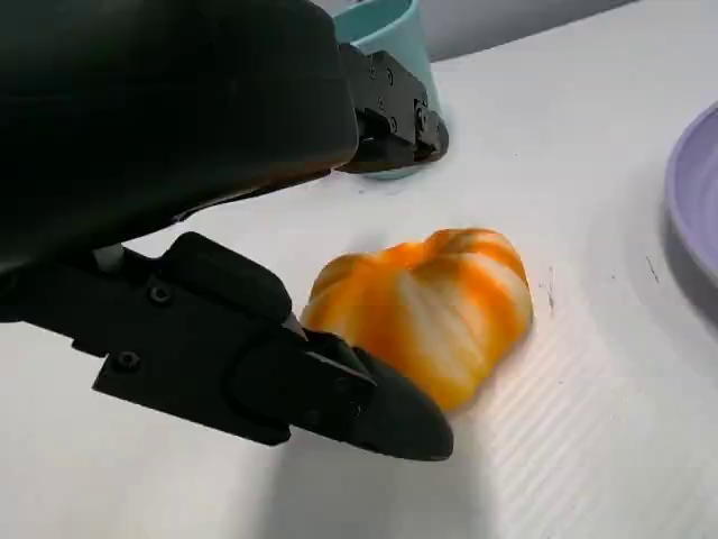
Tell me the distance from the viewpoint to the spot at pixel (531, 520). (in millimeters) 152mm or so.
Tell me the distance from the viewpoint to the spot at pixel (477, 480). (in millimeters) 167mm or so.
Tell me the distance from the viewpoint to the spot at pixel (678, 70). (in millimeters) 274mm or so.
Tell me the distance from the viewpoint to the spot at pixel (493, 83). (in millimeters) 356mm or so.
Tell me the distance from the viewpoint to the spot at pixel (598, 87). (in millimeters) 293mm or so.
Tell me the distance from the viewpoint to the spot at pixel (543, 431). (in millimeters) 168mm or so.
